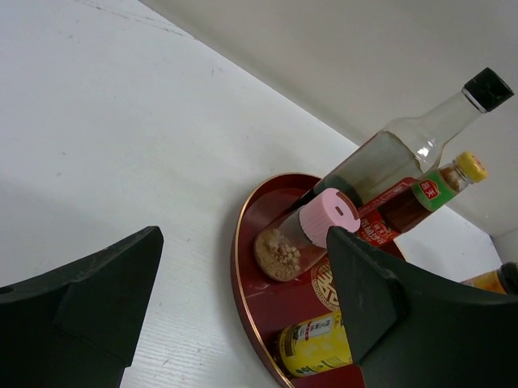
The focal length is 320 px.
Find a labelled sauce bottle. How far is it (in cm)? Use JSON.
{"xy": [403, 151], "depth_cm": 29.4}
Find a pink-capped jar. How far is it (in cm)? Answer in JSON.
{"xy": [290, 246], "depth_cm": 30.7}
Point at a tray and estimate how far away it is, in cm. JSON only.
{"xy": [270, 306], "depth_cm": 31.8}
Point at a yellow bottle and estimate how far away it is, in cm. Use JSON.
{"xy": [312, 347], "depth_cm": 25.5}
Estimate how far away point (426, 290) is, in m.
0.07
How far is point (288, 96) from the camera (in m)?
0.61
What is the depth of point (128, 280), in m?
0.11
